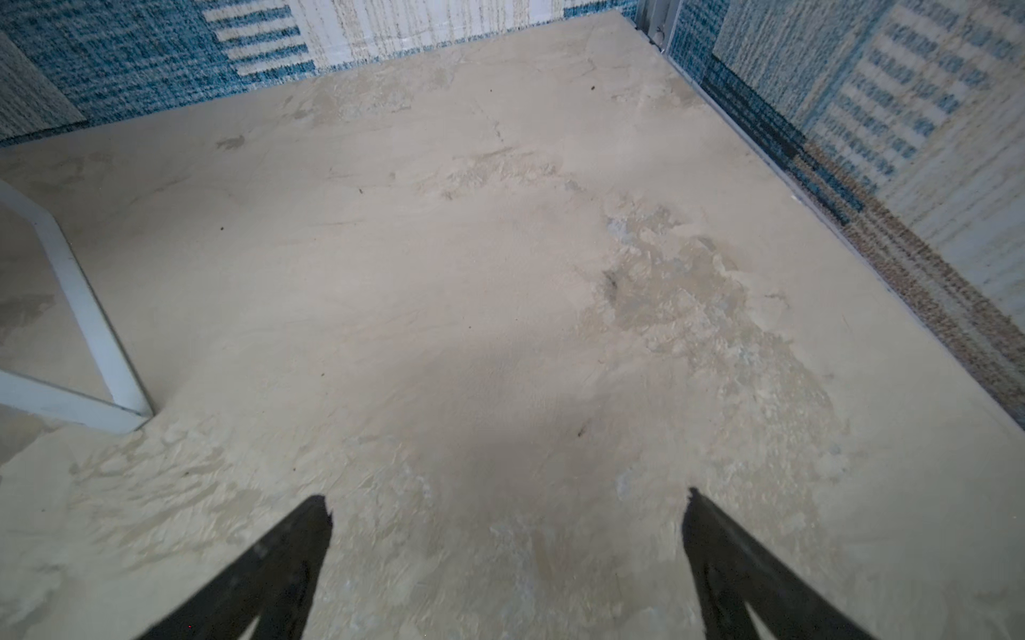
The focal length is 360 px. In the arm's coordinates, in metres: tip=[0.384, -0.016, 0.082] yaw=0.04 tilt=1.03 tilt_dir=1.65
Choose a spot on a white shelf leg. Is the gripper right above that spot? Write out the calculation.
White shelf leg: pixel (83, 310)
Spot straight below the gripper: (513, 535)
Error right in the picture ≈ -0.255 m
Error up in the picture ≈ 0.113 m
Picture right, in the arm's axes = (cos(yaw), sin(yaw)) = (cos(0.04), sin(0.04)) = (0.999, 0.040)
Picture up, in the arm's axes = (-sin(yaw), cos(yaw)) = (-0.040, 0.999)
Move = error right × picture right + error up × picture up = -0.255 × (0.999, 0.040) + 0.113 × (-0.040, 0.999) = (-0.259, 0.103) m
Target = tip + move = (0.384, -0.016) + (-0.259, 0.103) = (0.125, 0.087) m
Length of the move = √((-0.259)² + 0.103²) = 0.279 m
Lined up (within 0.02 m)? 0.279 ≥ 0.02, so no
